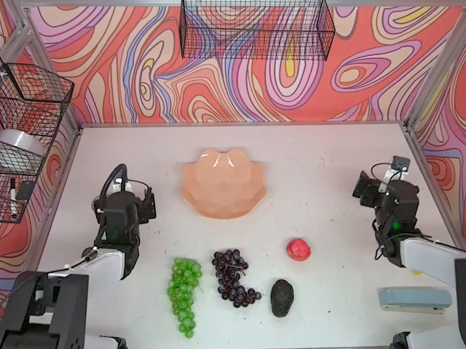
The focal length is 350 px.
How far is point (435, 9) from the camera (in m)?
0.983
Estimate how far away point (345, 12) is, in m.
0.985
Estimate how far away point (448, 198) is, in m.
1.094
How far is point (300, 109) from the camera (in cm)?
124.3
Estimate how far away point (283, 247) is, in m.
0.935
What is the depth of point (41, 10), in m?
0.956
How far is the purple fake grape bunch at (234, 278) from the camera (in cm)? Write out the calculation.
Actual size ≈ 13.8 cm
Edges: (222, 251), (245, 306)
Size in pixels = √((245 - 222)² + (306 - 251)²) = 60 px
Depth = focal length × actual size / size in pixels = 350 × 13.8 / 60 = 80.5 cm
